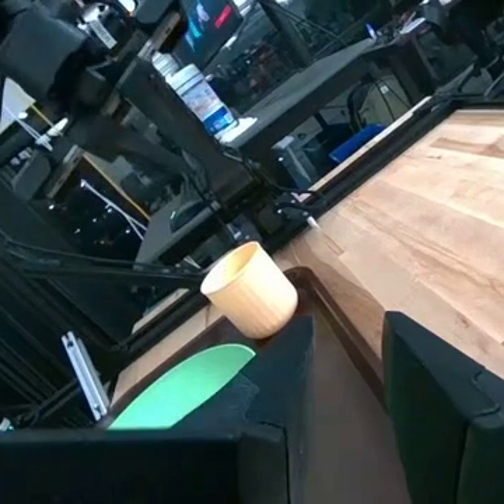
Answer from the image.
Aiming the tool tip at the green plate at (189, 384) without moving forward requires five inches left and eleven inches down.
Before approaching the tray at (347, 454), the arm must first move one inch right and eight inches down.
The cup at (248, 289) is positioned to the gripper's left.
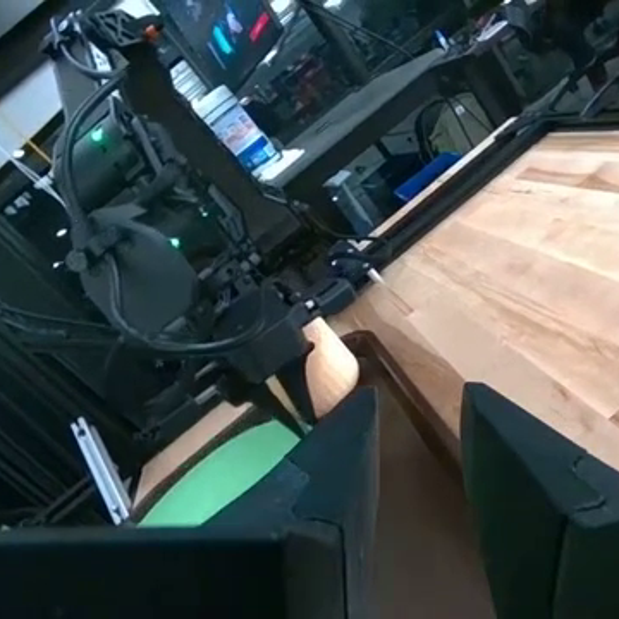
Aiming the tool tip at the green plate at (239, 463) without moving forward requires five inches left and ten inches down.
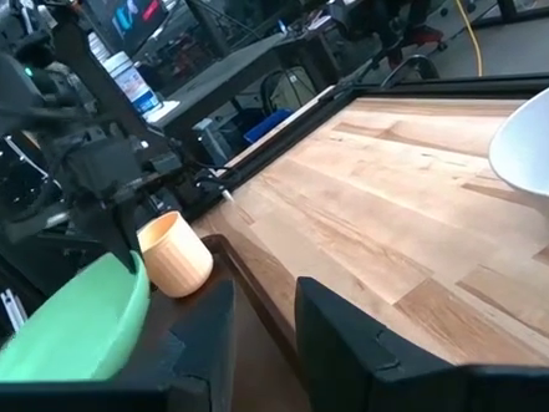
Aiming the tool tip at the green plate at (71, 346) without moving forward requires seven inches left and eight inches down.
